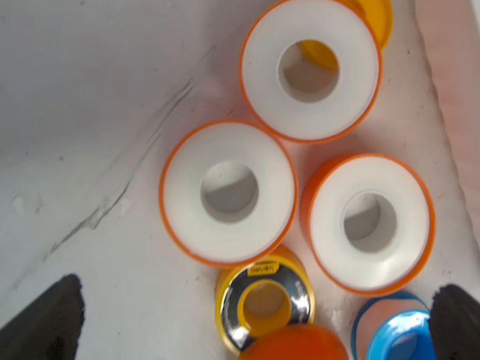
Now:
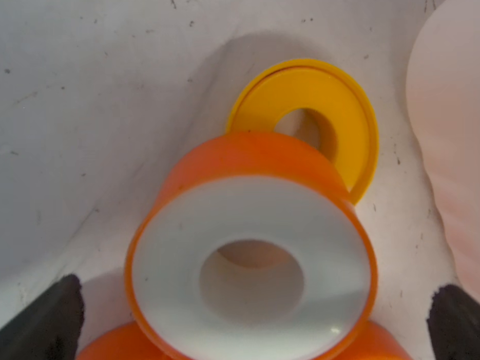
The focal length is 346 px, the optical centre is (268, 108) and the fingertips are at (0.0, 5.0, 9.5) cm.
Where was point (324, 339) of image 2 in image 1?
[347, 118]
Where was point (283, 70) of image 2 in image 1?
out of view
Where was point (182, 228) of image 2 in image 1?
[273, 30]
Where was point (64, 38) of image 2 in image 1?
out of view
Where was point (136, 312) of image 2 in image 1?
[241, 85]
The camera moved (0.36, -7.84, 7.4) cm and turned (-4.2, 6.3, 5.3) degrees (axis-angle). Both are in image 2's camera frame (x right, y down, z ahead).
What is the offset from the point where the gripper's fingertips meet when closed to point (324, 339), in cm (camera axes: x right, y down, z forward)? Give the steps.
Same point in image 1: (347, 118)
Lens distortion: small
With the camera's turn undone = (347, 118) rotated by (4.2, -6.3, -5.3) degrees = (307, 87)
Parallax in y = 87 - 339 = -252 px
Pixels from centre = 87 - 108 = -21 px
Depth = (focal length * move down - pixels from centre * move ahead) / parallax = (346 * (-7.84) - (-21) * 7.4) / (-252) = (-2712.64 - (-155.4)) / (-252) = -2557.24 / (-252) = 10.1 cm
Right of the camera: about 1.6 cm
Down from the camera: about 6.3 cm
Offset = (right, down, depth) - fingertips = (1.6, 6.3, 10.1) - (0.0, 5.0, 9.5) = (1.6, 1.3, 0.6) cm
Would the fingertips close on that exact spot? maybe
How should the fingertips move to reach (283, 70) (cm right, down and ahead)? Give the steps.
Same point in image 1: out of view, so can't triangulate
Depth by eye: about 12.0 cm
Right of the camera = (x - centre x) * depth / focal length = (283 - 268) * 12.0 / 346 = 0.5 cm
Down from the camera = (y - centre y) * depth / focal length = (70 - 108) * 12.0 / 346 = -1.3 cm
Offset = (right, down, depth) - fingertips = (0.5, -1.3, 12.0) - (0.0, 5.0, 9.5) = (0.5, -6.3, 2.5) cm
Would the fingertips close on that exact spot? no
